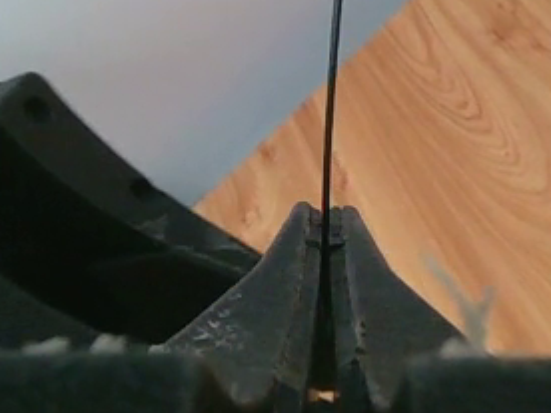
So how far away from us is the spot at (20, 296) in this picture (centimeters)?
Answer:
Around 16.1 cm.
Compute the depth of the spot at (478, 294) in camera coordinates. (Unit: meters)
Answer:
It's 0.486 m away.
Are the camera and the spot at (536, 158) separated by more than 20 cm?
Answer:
yes
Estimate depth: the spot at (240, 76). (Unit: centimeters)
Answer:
I'd say 71.0 cm.
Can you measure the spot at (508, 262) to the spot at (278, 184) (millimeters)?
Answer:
~242 mm
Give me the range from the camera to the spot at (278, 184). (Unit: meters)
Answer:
Roughly 0.668 m.
